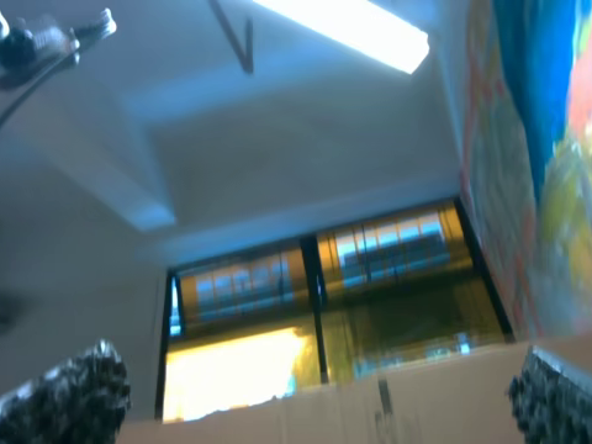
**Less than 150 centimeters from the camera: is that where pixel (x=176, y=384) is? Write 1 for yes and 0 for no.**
0

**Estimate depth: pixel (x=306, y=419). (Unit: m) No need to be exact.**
Around 0.89 meters.

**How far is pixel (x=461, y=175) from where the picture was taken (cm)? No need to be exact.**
Around 286 centimeters.

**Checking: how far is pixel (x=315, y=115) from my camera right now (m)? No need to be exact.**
Around 2.87 meters.

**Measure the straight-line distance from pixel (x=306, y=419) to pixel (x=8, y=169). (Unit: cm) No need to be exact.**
Around 339 centimeters.

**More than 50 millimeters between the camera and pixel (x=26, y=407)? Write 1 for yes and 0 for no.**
1

